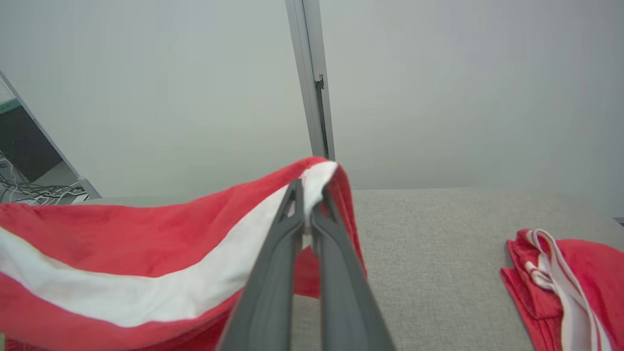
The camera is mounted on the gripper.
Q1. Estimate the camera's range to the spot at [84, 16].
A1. about 562 mm

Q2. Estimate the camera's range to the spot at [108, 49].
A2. about 604 mm

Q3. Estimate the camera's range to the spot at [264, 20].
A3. about 507 mm

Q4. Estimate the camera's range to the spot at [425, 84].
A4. about 523 mm

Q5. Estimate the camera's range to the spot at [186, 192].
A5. about 875 mm

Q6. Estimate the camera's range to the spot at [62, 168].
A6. about 1684 mm

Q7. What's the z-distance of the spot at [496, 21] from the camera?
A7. about 434 mm

